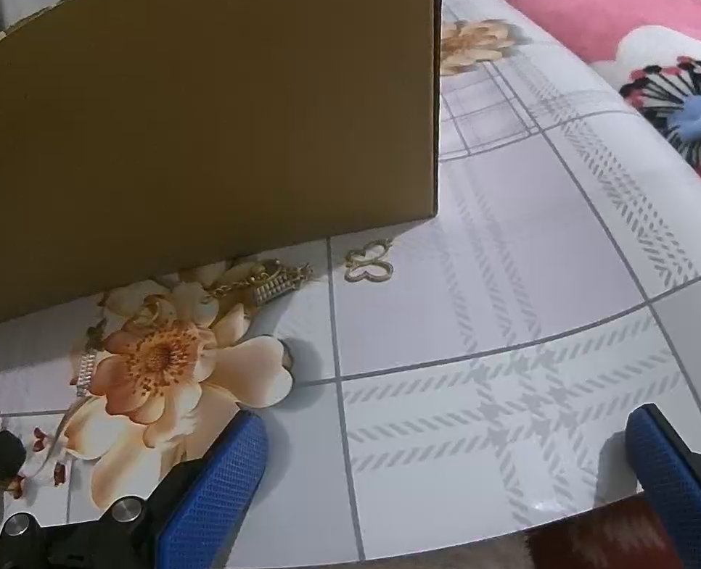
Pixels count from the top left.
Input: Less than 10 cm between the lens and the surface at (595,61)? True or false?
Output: False
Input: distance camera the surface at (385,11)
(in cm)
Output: 10.5 cm
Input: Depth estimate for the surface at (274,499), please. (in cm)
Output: 10.9 cm
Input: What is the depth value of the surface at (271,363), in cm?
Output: 13.7 cm
